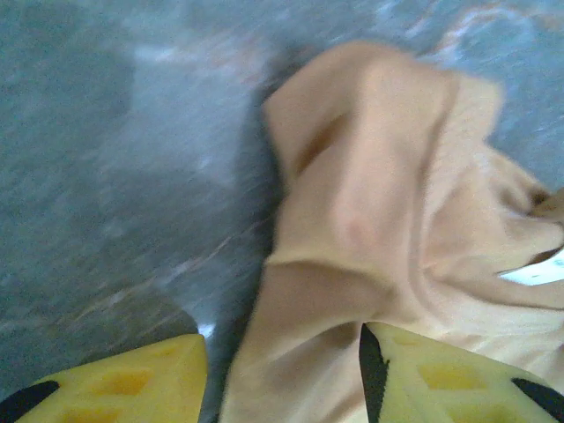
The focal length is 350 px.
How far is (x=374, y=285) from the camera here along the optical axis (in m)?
0.089

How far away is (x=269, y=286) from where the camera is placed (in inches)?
3.76

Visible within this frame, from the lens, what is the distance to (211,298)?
0.092m

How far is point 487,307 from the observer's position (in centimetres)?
13.3

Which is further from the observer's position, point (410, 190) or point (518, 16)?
point (518, 16)

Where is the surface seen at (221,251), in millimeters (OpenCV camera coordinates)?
(-14, 10, 89)

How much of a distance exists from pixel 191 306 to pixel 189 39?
63 millimetres

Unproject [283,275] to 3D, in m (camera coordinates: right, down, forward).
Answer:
(0.002, 0.017, 0.093)

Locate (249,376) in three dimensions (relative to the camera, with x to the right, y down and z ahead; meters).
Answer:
(-0.008, 0.046, 0.096)

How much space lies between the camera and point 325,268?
89 millimetres

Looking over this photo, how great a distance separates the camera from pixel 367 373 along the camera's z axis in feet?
0.267

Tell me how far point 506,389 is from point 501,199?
0.335 ft

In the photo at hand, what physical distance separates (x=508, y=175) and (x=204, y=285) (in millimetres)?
129

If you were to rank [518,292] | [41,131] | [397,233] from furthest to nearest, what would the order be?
[518,292], [397,233], [41,131]

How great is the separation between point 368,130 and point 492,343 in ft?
0.433

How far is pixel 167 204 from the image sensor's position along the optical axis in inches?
3.08

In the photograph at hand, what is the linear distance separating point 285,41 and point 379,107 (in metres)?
0.027

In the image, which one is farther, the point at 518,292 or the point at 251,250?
the point at 518,292

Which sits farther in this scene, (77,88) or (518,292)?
(518,292)

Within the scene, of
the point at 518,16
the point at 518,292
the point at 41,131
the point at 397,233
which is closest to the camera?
the point at 41,131

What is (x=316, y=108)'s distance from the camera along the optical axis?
0.263 ft

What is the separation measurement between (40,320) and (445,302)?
11.6cm

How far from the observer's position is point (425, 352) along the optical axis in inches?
2.76
